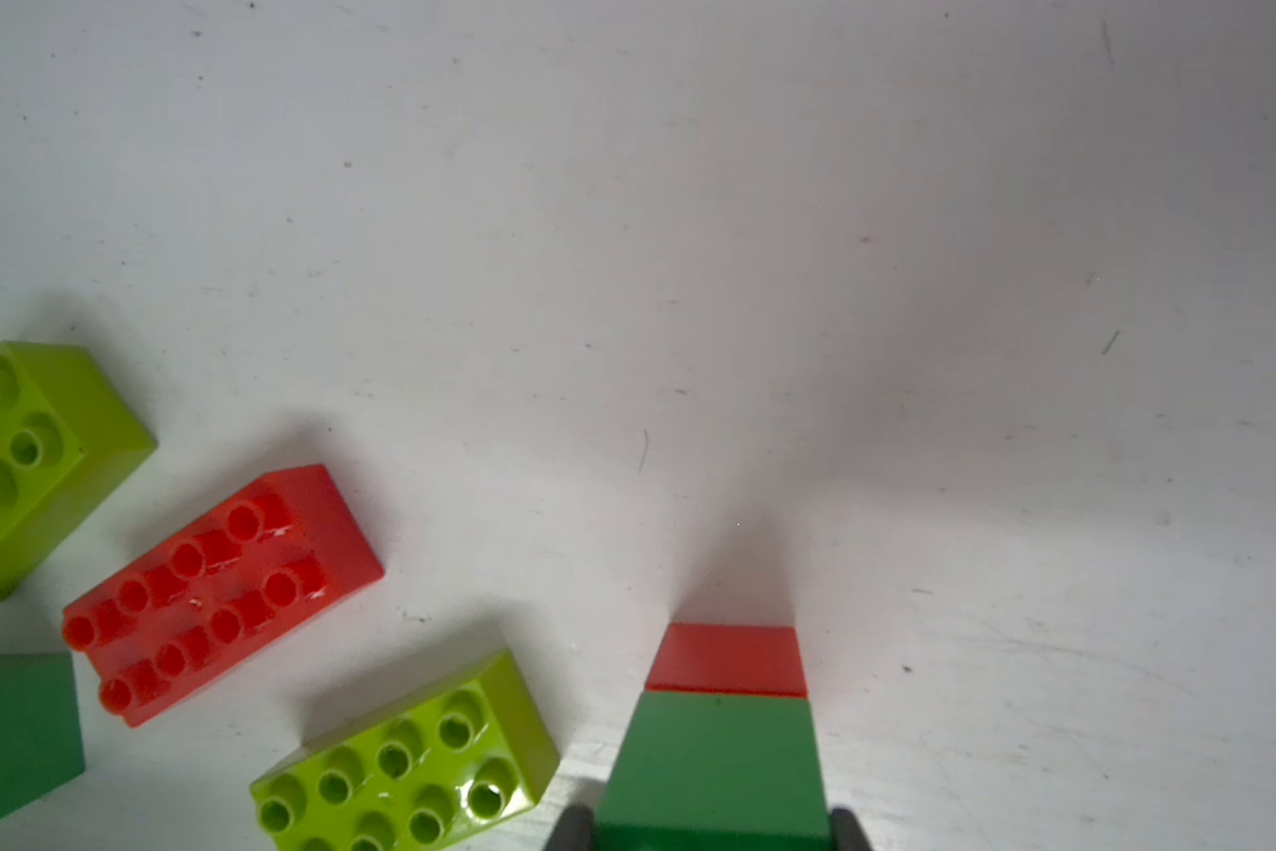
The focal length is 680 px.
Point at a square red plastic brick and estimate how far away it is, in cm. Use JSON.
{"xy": [274, 556], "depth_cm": 15.8}
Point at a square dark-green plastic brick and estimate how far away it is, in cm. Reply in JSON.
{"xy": [715, 836], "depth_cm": 7.9}
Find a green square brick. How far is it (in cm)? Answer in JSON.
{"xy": [0, 473], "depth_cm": 15.7}
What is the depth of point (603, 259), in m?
0.163
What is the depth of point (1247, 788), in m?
0.164
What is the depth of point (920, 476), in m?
0.162
